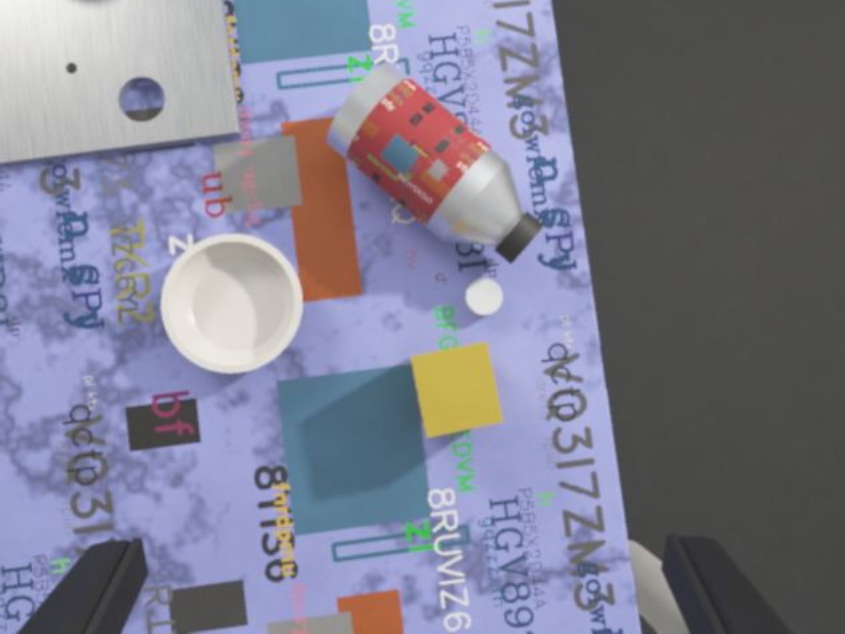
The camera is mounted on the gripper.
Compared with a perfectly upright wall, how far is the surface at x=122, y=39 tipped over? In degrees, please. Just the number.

90

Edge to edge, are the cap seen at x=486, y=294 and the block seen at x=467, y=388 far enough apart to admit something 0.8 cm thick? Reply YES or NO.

YES

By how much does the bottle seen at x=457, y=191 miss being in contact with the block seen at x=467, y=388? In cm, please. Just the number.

4.9

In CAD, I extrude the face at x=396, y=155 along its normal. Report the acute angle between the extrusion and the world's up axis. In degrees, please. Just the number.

31

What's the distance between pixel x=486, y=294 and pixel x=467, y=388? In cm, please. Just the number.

6.8

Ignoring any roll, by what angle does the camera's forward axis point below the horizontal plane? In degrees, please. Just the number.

86

